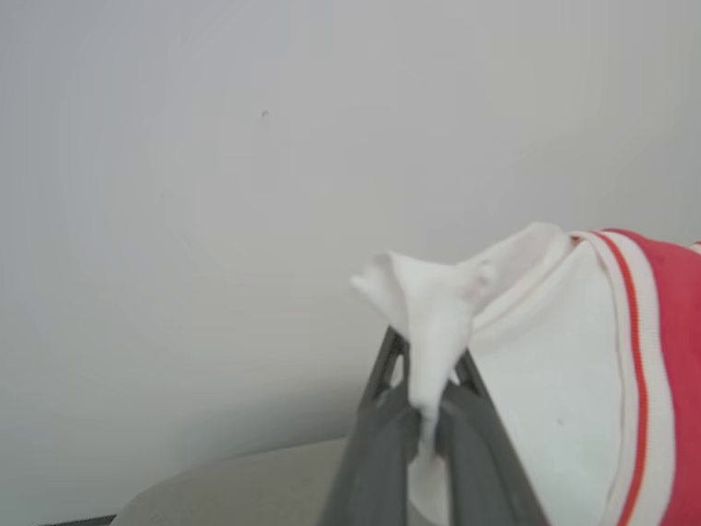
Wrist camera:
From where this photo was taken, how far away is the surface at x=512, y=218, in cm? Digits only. 42.8
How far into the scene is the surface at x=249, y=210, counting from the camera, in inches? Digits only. 16.6
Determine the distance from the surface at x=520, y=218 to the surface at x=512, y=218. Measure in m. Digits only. 0.008
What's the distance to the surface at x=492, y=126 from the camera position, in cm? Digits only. 37.9
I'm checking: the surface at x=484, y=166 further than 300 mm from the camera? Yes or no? yes
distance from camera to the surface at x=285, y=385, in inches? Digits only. 23.5
